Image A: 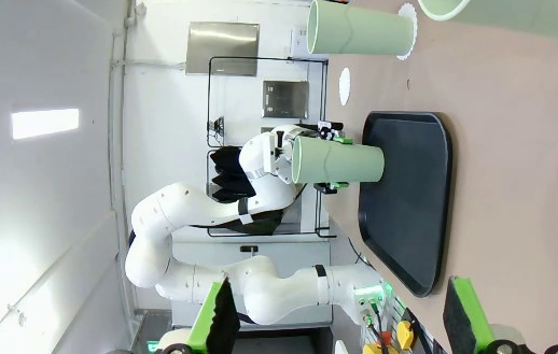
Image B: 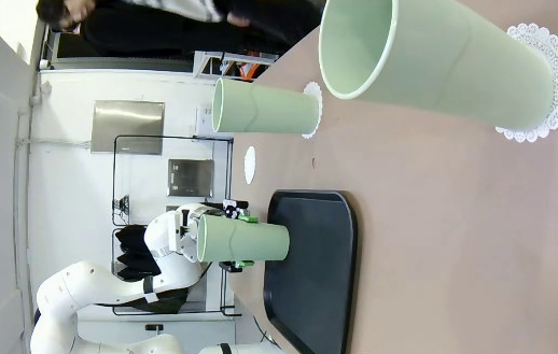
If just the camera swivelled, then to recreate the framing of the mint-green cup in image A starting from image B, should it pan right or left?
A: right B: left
B
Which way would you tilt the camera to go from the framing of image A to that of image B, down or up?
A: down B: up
B
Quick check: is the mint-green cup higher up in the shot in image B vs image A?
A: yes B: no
B
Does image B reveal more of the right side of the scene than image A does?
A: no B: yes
B
